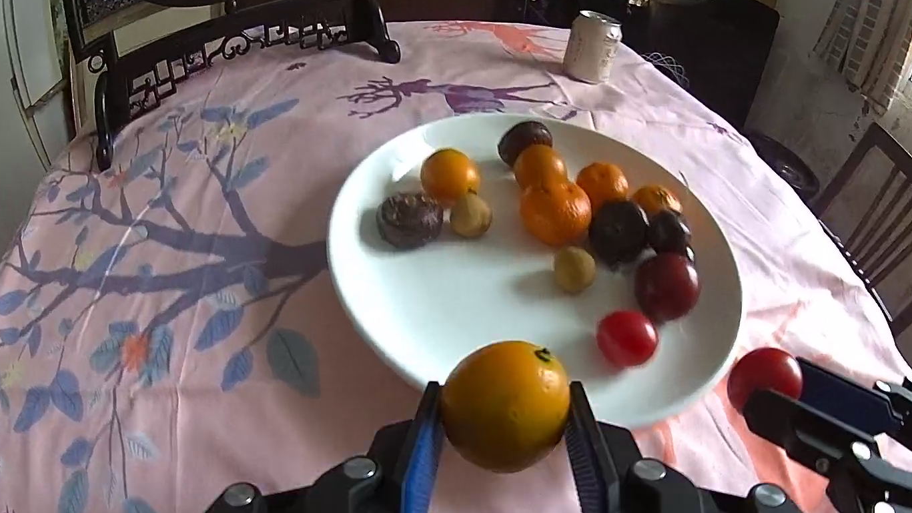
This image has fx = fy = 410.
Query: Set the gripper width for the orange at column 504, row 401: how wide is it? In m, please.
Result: 0.034 m
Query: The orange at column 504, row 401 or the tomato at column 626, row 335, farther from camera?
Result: the tomato
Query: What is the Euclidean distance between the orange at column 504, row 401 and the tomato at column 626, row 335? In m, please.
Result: 0.116 m
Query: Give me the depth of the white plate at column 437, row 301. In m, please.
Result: 0.221 m
